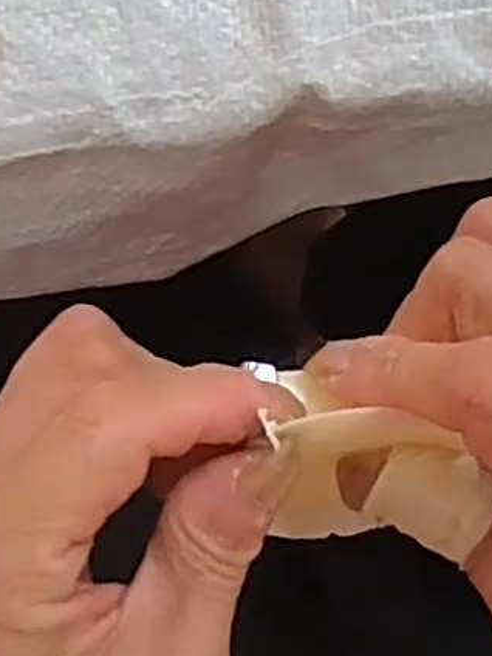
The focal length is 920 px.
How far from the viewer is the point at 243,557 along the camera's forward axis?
0.179 metres

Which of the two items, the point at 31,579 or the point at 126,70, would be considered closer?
the point at 31,579

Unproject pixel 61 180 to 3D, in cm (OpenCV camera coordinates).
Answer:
(-5.3, -4.2, 25.8)

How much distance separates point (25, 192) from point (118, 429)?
0.400 ft

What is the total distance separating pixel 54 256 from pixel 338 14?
0.118 m

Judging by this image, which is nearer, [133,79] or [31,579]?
[31,579]

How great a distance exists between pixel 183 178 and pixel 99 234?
0.129 ft

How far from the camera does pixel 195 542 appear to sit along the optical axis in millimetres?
176

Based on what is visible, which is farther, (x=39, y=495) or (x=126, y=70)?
(x=126, y=70)

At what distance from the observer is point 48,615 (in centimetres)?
16.1

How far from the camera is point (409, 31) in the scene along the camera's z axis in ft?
0.778

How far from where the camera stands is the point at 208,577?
175 mm

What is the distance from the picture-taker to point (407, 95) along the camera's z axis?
0.793ft

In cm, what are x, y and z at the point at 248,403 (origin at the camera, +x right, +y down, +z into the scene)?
(0.0, 1.4, 17.2)

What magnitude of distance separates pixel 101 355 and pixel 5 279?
137 mm

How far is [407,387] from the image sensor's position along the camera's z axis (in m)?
0.169

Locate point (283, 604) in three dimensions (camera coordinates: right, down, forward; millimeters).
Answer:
(14, 103, 361)

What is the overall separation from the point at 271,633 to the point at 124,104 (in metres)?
0.214

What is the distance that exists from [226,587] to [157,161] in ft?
0.398

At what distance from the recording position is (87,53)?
240 millimetres

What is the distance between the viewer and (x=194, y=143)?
24.6cm
